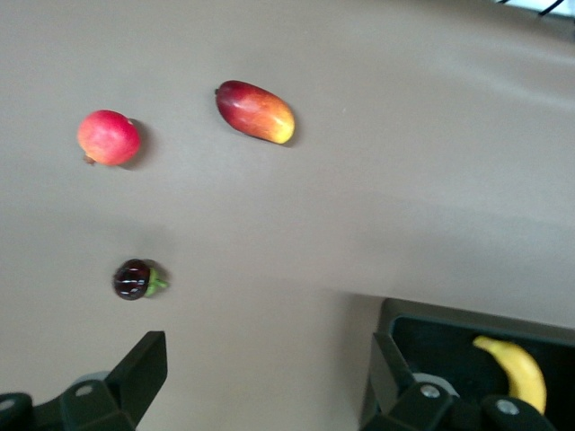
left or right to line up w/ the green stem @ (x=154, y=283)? With the gripper as reference, the green stem @ (x=154, y=283) sits to the left.
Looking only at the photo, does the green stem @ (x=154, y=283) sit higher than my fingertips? Yes.
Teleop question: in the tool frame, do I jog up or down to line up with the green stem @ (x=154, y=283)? To aim directly at the green stem @ (x=154, y=283), the end effector must shift, in its own frame, down.
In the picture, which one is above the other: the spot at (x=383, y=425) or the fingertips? The fingertips appear above the spot at (x=383, y=425) in the picture.
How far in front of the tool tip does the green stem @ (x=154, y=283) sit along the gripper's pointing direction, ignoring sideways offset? Ignoring sideways offset, the green stem @ (x=154, y=283) is ahead of the fingertips along the gripper's axis by 36.1 cm.
